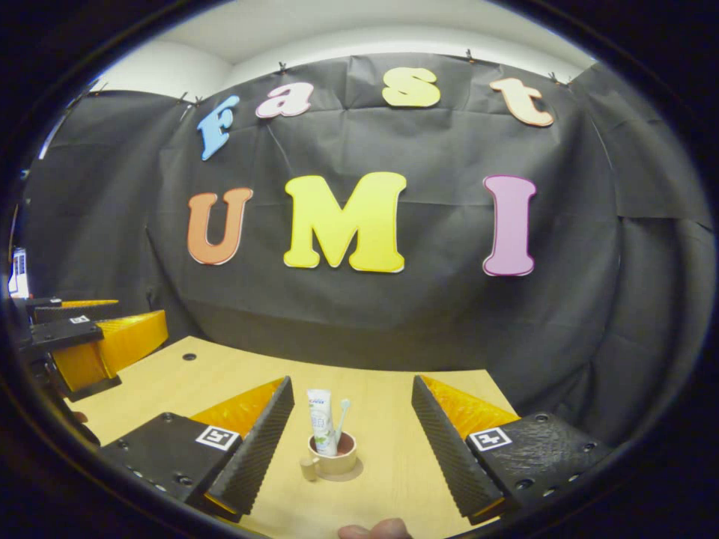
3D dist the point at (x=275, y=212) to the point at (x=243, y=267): 0.284 m
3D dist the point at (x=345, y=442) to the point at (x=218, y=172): 1.223 m
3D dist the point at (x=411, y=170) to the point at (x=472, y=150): 0.233 m
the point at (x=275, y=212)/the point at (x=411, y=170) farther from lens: The point at (x=275, y=212)
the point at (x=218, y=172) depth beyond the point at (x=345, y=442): 0.570 m
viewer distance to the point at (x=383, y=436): 0.447 m
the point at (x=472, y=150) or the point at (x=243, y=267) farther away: The point at (x=243, y=267)
